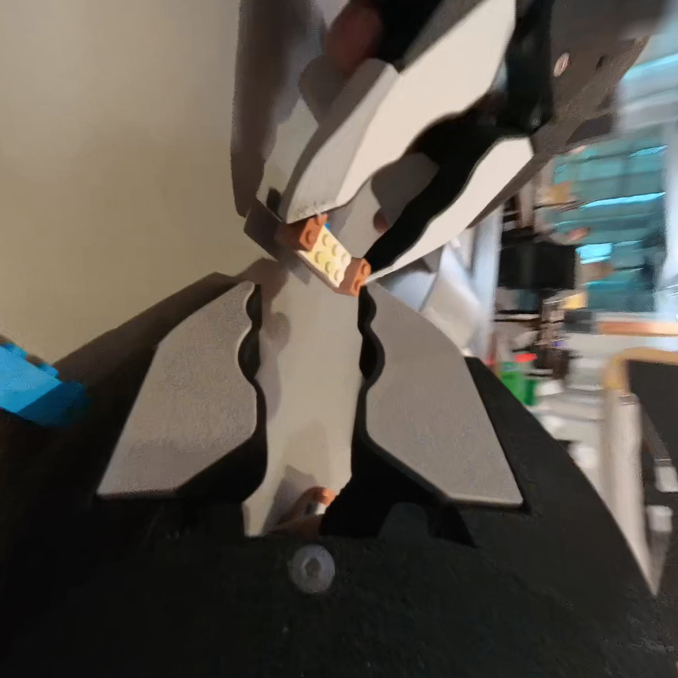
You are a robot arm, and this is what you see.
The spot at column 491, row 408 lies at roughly 8 cm from the camera.
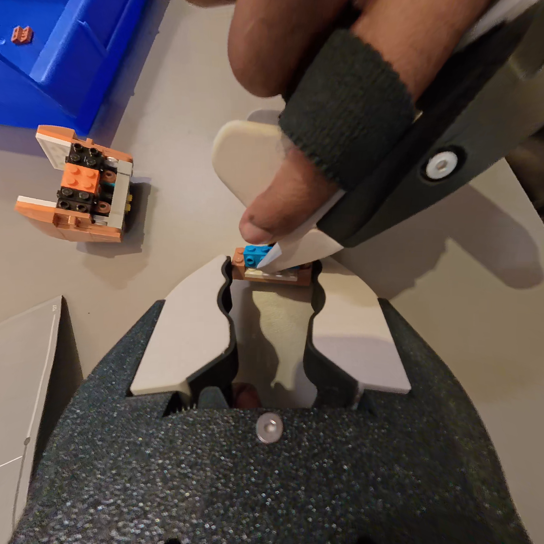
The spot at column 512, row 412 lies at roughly 14 cm from the camera.
